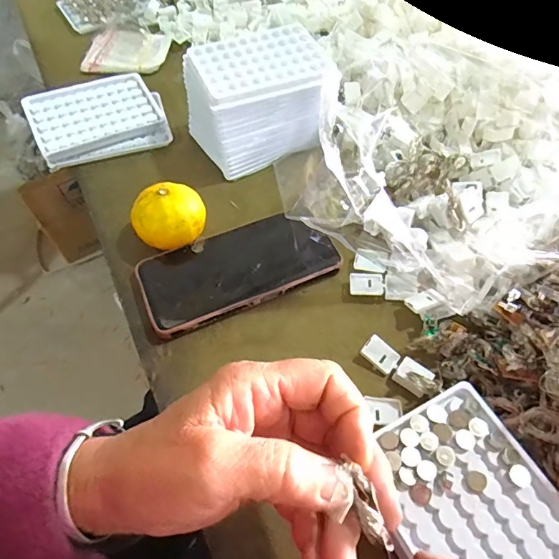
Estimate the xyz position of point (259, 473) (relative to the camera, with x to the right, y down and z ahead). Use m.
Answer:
(-0.008, 0.077, 0.180)

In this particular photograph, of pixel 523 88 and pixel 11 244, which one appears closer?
pixel 523 88

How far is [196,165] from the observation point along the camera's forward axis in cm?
46.8

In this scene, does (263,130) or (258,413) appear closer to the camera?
(258,413)

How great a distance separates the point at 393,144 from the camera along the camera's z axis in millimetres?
466

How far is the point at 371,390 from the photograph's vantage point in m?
0.333

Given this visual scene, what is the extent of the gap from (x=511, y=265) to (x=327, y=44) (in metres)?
0.369

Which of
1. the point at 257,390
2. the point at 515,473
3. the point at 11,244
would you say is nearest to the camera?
the point at 257,390

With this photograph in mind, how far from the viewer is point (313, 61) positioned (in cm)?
43.1

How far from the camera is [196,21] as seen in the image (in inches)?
23.87

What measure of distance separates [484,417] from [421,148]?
0.844 feet

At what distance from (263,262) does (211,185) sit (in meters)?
0.107

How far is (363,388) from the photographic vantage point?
33.2 cm

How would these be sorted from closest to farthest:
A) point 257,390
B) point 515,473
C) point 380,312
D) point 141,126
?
point 257,390 → point 515,473 → point 380,312 → point 141,126

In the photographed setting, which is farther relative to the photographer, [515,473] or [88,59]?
[88,59]

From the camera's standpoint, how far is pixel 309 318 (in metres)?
0.367

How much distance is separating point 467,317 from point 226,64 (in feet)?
1.031

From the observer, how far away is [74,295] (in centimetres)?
120.5

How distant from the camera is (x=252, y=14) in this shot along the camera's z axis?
1.953ft

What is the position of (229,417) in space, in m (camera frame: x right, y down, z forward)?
(-0.022, 0.062, 0.202)

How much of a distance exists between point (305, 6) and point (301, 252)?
1.212 feet

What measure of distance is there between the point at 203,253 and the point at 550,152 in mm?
333

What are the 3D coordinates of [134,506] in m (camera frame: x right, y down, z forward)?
(-0.061, 0.095, 0.188)
